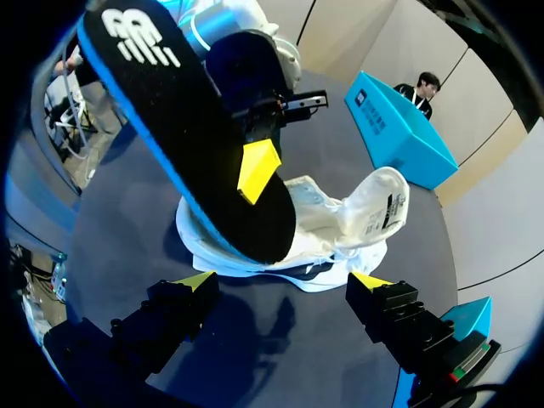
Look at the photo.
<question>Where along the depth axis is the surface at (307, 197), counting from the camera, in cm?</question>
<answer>17.6</answer>
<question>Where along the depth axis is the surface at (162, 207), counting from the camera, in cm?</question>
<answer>22.8</answer>
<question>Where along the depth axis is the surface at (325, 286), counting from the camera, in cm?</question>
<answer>22.3</answer>
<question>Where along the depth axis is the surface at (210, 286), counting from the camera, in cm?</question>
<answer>9.7</answer>
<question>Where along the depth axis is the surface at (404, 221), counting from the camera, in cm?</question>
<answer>11.0</answer>
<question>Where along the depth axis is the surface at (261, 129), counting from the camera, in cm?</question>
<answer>11.9</answer>
